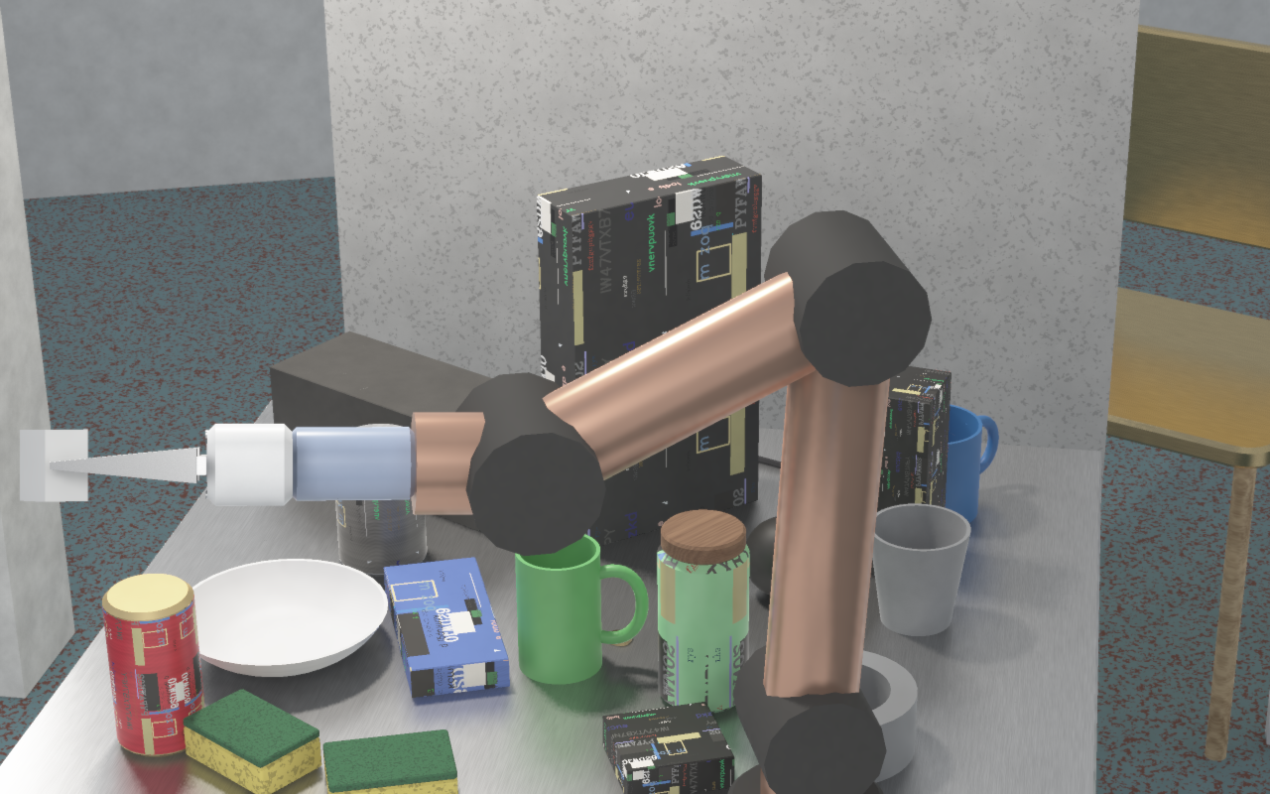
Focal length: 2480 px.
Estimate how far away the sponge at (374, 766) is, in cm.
175.5
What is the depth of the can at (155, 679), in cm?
182.6
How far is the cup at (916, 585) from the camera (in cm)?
202.9
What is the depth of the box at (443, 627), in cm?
200.4
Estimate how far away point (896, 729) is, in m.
1.774
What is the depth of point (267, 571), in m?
2.018
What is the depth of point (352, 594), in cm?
199.8
